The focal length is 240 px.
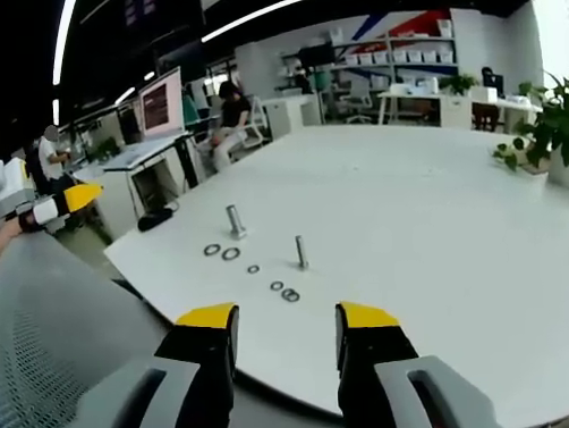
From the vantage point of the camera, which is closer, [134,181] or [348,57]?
[134,181]

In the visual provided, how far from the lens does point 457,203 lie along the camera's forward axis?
0.42 m

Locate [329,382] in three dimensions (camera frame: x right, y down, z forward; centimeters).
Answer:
(4.9, 18.2, 20.9)

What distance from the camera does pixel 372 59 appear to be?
4.21m

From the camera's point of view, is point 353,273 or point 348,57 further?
point 348,57

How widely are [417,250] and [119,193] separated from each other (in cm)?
219.1

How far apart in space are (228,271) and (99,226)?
335.5cm

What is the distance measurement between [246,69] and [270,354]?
664.8 cm

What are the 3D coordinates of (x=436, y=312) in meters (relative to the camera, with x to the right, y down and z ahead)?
(0.196, 0.130, 0.244)

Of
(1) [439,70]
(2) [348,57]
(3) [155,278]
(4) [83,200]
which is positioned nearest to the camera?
(4) [83,200]

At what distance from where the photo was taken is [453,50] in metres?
3.06

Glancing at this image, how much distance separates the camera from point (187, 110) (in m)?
1.87

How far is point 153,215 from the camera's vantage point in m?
0.59

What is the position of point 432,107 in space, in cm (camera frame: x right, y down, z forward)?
(252.2, -174.5, 318.3)

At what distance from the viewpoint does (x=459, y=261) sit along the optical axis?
29.9 cm

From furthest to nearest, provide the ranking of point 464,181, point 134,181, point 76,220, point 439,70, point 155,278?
point 439,70, point 76,220, point 134,181, point 464,181, point 155,278

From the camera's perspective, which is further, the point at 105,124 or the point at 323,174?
the point at 105,124

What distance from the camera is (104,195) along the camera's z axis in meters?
1.63

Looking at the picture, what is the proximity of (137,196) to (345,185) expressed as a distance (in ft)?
6.80

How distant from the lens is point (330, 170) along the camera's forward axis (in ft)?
2.26

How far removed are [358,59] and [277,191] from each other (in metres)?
5.33

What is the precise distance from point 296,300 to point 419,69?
5.41 m

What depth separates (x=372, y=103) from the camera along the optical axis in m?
4.44
